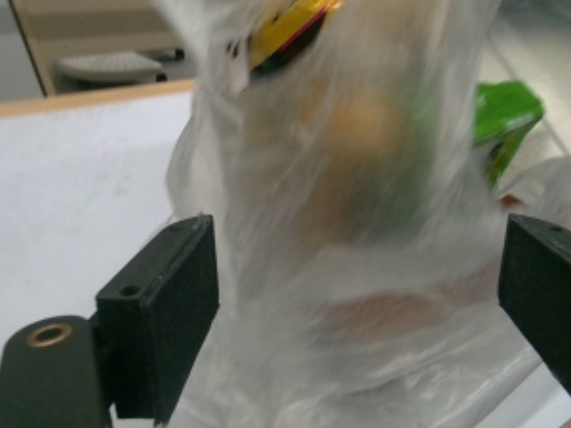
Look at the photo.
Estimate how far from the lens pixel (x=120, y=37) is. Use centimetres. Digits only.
139.4

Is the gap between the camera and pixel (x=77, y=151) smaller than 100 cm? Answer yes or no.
Yes

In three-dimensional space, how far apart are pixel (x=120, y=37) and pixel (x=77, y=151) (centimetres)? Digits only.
115.6

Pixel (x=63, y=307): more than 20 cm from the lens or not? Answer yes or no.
Yes

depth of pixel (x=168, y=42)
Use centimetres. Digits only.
147.9

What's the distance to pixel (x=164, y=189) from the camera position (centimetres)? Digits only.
37.5

